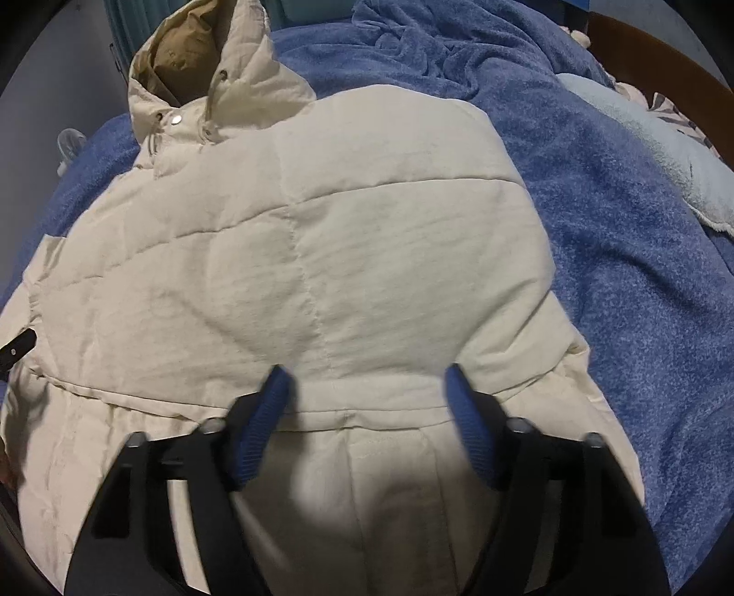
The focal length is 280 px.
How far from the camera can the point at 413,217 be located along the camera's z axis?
124mm

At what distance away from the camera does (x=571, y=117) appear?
0.597ft

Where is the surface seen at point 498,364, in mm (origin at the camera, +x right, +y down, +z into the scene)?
(52, 25, 102)

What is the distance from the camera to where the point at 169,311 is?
11.4 cm

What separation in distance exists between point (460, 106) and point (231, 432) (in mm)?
258

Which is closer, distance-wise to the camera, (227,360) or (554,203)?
(227,360)

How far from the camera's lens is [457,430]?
0.292 feet

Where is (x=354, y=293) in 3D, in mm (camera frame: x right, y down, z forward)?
(-5, -3, 115)

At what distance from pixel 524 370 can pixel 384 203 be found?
0.096 metres

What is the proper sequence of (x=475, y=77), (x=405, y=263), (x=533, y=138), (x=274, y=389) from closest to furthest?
(x=274, y=389) → (x=405, y=263) → (x=533, y=138) → (x=475, y=77)

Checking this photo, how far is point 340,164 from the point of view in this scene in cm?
13.9

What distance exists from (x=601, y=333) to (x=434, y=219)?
4.32 inches

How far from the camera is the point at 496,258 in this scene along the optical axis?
11.3cm

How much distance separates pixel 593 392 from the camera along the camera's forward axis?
0.093 metres

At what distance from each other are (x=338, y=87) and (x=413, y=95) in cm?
12.0

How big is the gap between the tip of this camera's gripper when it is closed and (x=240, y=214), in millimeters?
105

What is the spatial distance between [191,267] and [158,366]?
0.052 meters

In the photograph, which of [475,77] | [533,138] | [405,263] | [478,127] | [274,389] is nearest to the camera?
[274,389]

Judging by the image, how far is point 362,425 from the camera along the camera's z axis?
0.323 ft

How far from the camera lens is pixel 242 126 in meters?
0.221

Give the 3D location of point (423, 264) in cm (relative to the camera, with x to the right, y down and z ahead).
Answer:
(2.3, -1.6, 11.7)

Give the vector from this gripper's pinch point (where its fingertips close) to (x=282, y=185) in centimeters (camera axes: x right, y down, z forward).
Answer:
(-4.6, -9.7, 0.6)

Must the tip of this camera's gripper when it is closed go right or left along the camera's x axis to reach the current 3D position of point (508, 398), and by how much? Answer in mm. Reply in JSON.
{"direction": "right", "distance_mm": 57}

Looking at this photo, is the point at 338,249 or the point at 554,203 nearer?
the point at 338,249

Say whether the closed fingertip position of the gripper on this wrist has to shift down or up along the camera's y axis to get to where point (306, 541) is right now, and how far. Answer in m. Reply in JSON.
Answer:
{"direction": "down", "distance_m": 0.051}

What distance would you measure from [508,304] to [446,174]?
0.075 metres

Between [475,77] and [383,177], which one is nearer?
[383,177]
